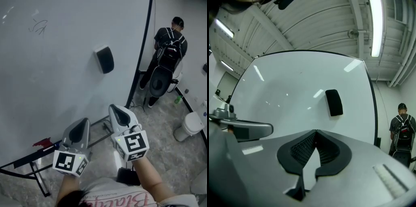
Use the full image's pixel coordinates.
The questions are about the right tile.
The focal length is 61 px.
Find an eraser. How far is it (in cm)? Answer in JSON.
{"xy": [334, 103], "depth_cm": 24.4}
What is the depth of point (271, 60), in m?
0.351
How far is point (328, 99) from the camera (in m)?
0.248
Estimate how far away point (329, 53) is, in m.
0.360
